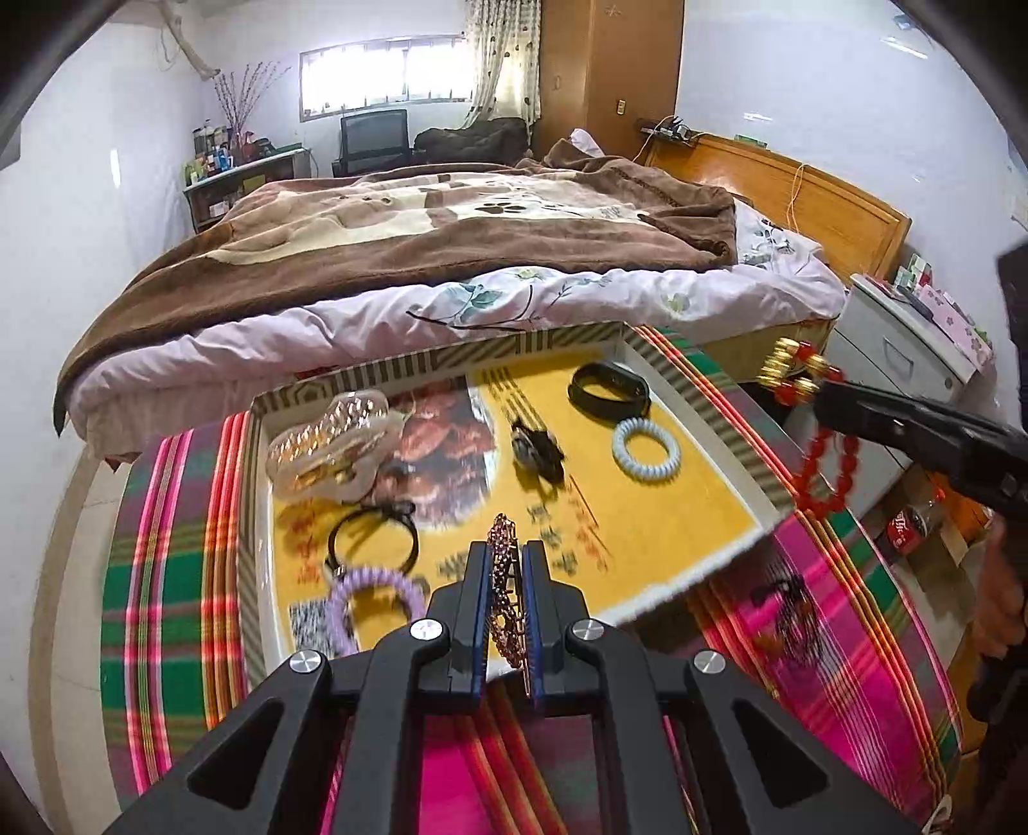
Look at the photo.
[request] Of the brown blanket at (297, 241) and the plaid cloth at (501, 769), which has the smaller depth?
[reply] The plaid cloth
[request] Of the black hair clip at (537, 450) and the black elastic at (611, 410), which has the smaller depth?
[reply] The black hair clip
[request] Tell me how far it is between the plaid cloth at (501, 769) and the black hair clip at (537, 450).
[reply] 18.6 cm
